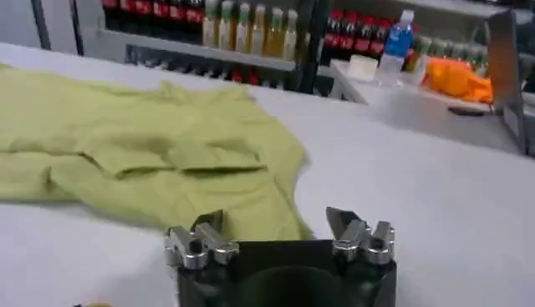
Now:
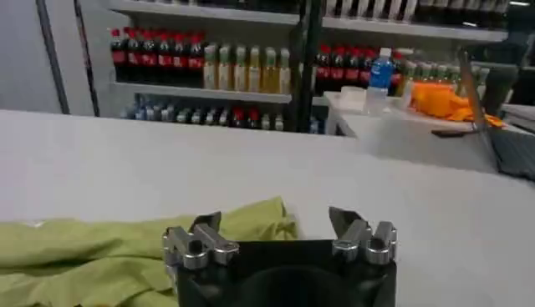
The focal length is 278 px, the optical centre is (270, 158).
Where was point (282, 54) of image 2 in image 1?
[290, 15]
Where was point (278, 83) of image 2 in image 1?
[283, 48]
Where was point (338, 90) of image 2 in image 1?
[347, 59]
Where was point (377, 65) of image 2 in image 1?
[396, 30]
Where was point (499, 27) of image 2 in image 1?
[524, 8]
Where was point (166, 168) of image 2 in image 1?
[152, 114]
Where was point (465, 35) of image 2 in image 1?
[485, 12]
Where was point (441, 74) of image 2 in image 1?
[456, 54]
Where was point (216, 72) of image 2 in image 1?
[216, 29]
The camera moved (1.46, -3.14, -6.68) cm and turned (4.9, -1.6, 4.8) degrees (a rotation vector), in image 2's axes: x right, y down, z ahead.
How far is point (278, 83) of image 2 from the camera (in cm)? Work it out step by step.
Same point in image 1: (283, 48)
Lens distortion: small
Corrected for the turn = (283, 48) rotated by (-4.9, 1.6, -4.8) degrees = (282, 74)
Shift in y = 74 - 83 = -9 px, too small to triangulate
Depth: about 135.7 cm
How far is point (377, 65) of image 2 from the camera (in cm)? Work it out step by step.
Same point in image 1: (396, 30)
Lens distortion: small
Corrected for the turn = (396, 30) rotated by (-4.9, 1.6, -4.8) degrees = (391, 46)
Shift in y = 46 - 65 = -19 px
Pixels from centre = 46 - 158 = -112 px
Depth = (focal length * move down - pixels from centre * move ahead) / shift = (278 * (-3.14) - (-112) * (-6.68)) / (-19) = (-872.92 - 748.16) / (-19) = -1621.08 / (-19) = 85.3 cm
